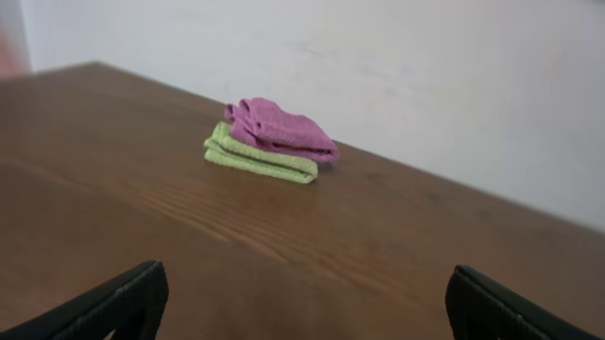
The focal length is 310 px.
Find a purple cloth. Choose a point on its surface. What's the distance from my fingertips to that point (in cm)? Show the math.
Where the fingertips would meet: at (301, 279), depth ≈ 9.5 cm
Purple cloth: at (278, 131), depth ≈ 41.7 cm
Forward = object depth − fingertip depth = 41.7 − 9.5 = 32.2 cm
Right of the fingertips ≈ -3.5 cm
Down from the fingertips ≈ -8.6 cm
Straight-line distance = √(forward² + right² + down²) = √(32.2² + (-3.5)² + (-8.6)²) = 33.5 cm
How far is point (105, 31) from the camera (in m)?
0.666
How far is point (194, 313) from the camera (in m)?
0.250
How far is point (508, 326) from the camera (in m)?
0.068
